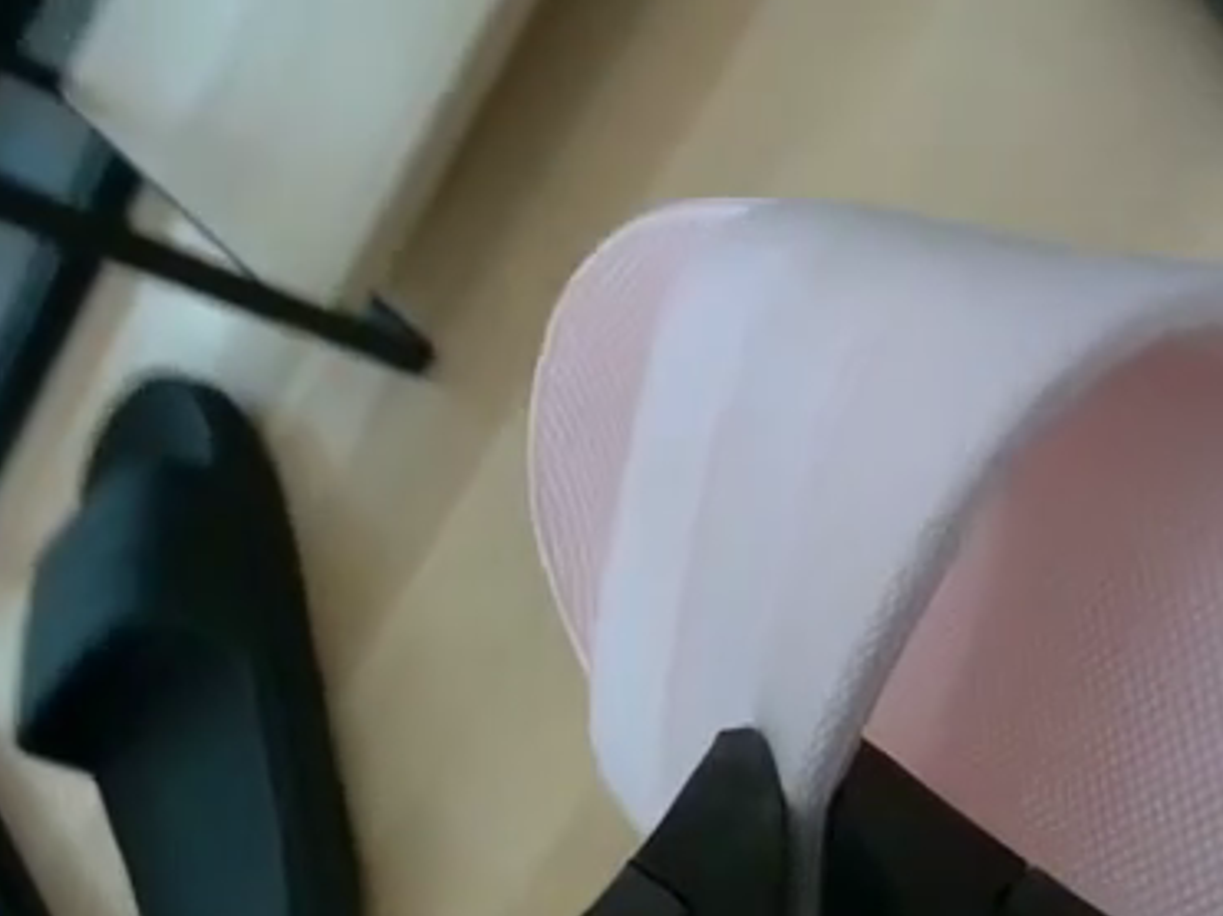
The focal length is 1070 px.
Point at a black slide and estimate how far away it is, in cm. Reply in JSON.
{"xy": [169, 667], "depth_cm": 33.1}
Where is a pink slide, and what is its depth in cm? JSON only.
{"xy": [1033, 512], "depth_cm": 14.5}
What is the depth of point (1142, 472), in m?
0.138
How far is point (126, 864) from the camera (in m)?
0.346
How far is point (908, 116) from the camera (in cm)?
26.9
